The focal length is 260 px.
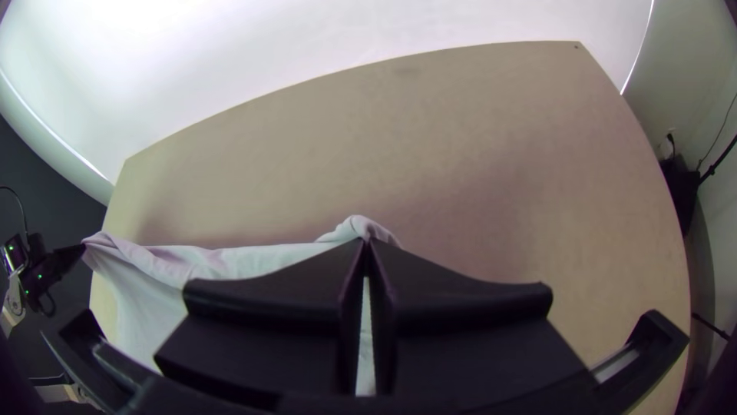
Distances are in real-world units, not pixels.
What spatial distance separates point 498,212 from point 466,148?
77 millimetres

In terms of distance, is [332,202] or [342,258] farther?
[332,202]

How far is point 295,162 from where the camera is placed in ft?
1.067

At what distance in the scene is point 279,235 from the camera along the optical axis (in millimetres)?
280

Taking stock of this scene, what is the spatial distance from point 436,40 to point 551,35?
0.691 feet

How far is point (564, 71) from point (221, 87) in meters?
0.584

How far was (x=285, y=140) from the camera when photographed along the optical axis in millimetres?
353

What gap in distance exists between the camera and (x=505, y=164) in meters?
0.241

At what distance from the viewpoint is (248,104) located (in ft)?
1.428

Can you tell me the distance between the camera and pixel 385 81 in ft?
1.148

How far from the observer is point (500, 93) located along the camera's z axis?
285mm

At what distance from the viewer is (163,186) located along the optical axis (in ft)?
1.367

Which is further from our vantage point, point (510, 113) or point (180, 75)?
point (180, 75)

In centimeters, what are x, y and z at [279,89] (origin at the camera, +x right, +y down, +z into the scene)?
(-15.4, -15.0, 42.6)

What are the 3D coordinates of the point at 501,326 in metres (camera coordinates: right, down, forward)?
(0.025, 0.028, 0.038)

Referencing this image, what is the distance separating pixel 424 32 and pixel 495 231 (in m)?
0.310

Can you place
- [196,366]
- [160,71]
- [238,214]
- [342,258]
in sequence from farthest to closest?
[160,71] > [238,214] > [342,258] > [196,366]
